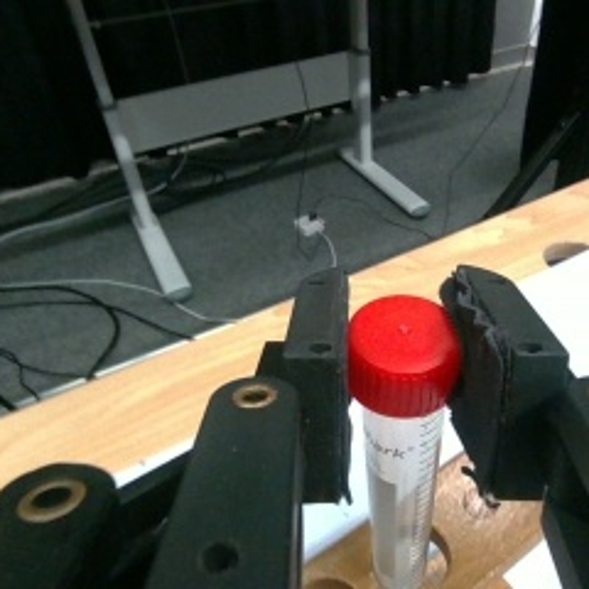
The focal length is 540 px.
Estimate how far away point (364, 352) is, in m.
0.087
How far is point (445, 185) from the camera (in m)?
1.743
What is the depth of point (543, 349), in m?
0.074
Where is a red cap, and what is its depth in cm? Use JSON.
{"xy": [403, 344], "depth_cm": 8.9}
